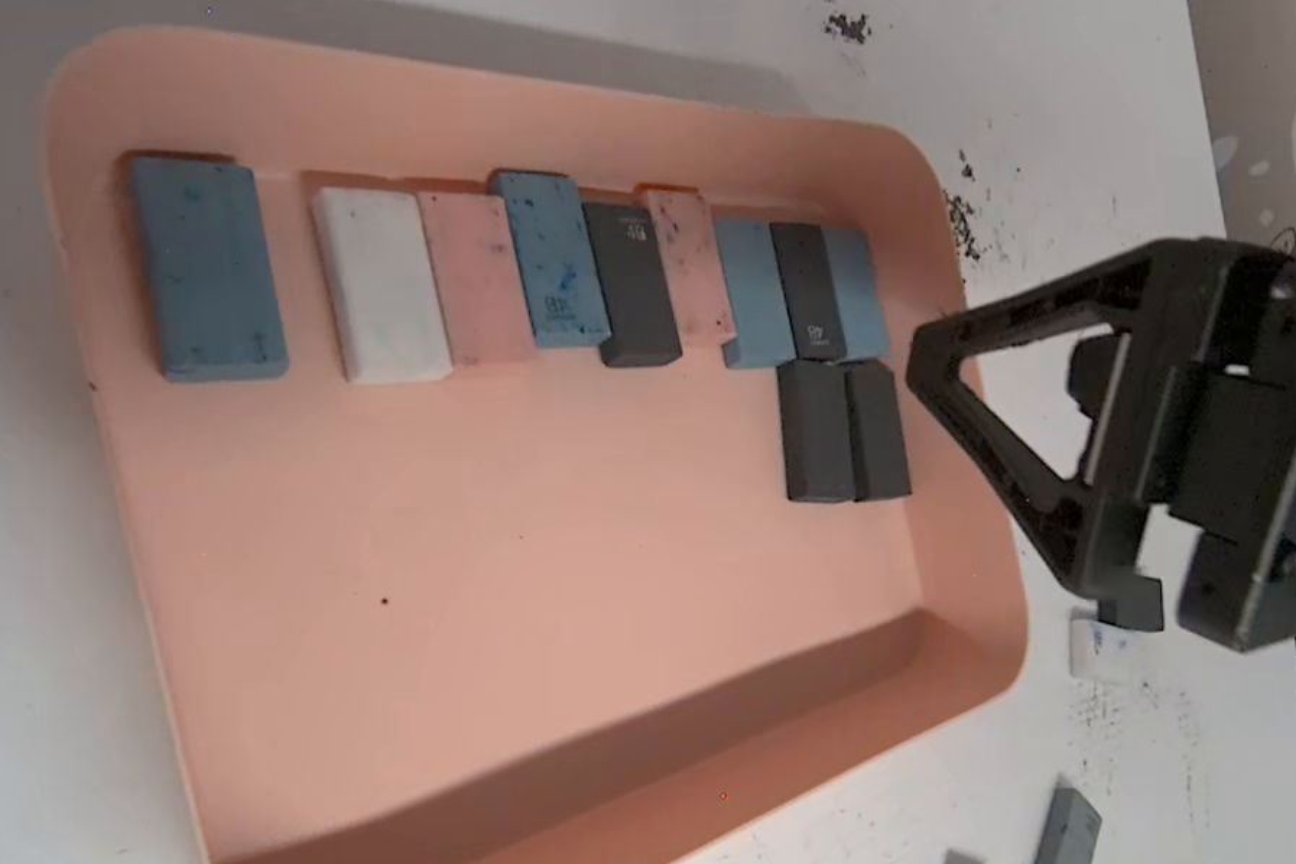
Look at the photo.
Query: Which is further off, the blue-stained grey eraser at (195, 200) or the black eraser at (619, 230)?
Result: The black eraser
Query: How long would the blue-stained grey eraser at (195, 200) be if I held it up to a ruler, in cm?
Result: 4.6 cm
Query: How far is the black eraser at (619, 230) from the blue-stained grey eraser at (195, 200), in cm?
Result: 11.3 cm
